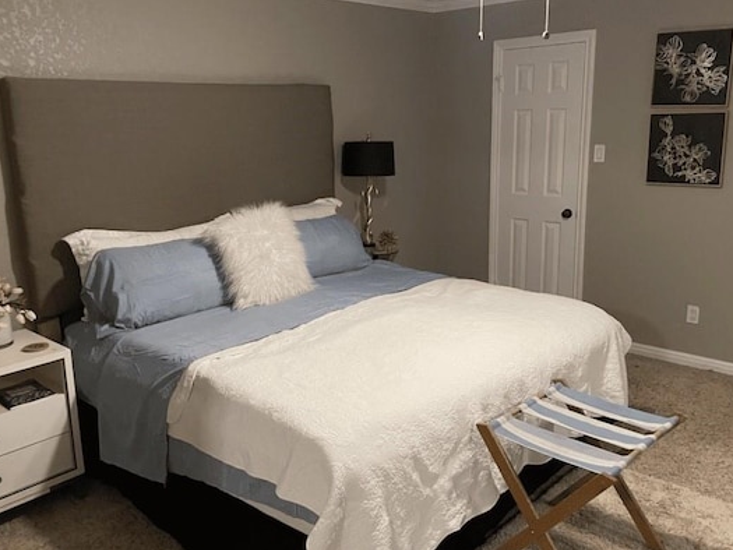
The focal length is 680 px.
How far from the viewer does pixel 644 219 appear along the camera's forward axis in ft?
13.5

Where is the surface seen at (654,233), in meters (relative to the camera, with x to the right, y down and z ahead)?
(1.72, -0.25, 4.11)

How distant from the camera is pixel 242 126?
3666 millimetres

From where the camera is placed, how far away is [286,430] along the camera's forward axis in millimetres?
1971

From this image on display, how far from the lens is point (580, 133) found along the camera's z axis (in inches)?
169

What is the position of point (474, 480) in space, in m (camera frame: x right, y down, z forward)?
(0.35, 0.66, 2.21)

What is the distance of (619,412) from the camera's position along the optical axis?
2368 millimetres

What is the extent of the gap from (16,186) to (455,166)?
3.01m

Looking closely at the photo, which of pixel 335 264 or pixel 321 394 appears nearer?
pixel 321 394

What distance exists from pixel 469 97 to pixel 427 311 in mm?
2393

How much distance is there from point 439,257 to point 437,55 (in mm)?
1476

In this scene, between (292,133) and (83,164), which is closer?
(83,164)

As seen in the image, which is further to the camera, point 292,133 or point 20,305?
point 292,133

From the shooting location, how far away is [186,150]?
135 inches

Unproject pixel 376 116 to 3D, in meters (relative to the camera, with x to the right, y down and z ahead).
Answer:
(0.07, -1.06, 4.57)

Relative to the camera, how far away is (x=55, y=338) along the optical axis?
10.4ft

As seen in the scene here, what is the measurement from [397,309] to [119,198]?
4.62 feet

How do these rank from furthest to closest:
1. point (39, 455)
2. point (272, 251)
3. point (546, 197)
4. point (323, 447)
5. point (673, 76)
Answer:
point (546, 197)
point (673, 76)
point (272, 251)
point (39, 455)
point (323, 447)

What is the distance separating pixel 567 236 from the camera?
449 centimetres

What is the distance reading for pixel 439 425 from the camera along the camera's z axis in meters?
2.07

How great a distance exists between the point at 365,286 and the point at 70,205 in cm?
141

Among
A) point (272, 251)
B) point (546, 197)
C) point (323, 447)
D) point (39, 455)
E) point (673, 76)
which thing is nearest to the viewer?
point (323, 447)

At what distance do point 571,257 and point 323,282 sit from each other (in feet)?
6.14
